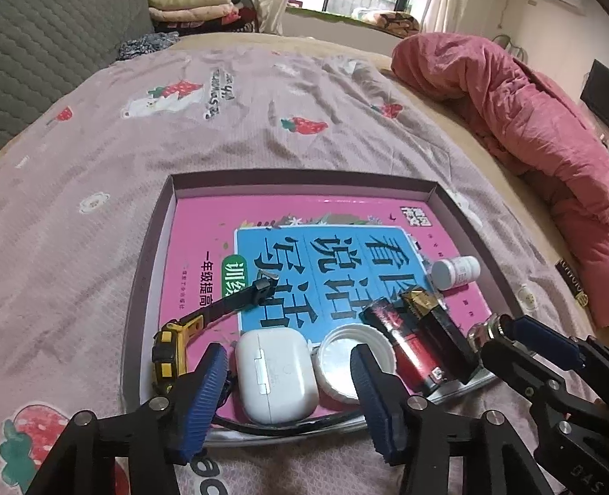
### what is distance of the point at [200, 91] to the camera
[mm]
It's roughly 436 mm from the lens.

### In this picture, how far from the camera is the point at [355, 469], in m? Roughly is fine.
Somewhere near 0.13 m.

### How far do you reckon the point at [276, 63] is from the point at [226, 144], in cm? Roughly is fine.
Straight line: 44 cm.

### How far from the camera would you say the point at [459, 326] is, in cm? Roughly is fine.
Its depth is about 20 cm.

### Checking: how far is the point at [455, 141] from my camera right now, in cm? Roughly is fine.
55 cm, roughly.

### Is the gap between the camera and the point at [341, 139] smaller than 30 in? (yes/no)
Yes.

